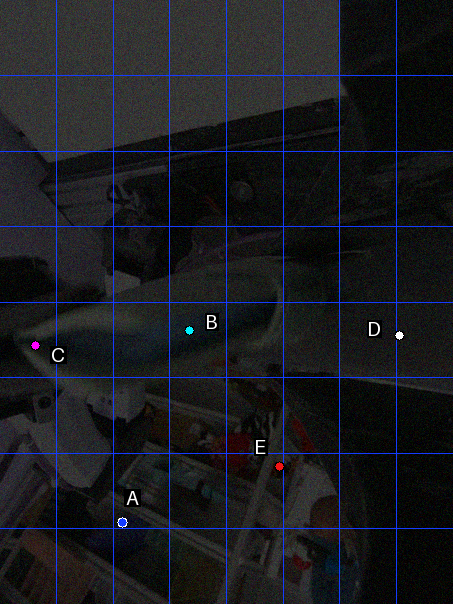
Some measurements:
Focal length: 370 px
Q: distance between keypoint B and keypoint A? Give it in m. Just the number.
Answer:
2.40
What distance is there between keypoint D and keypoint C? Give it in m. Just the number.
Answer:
0.57
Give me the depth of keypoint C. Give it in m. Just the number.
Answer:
0.11
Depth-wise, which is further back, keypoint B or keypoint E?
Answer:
keypoint E
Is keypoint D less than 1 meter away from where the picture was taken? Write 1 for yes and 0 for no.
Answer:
1
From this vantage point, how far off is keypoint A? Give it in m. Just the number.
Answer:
2.06
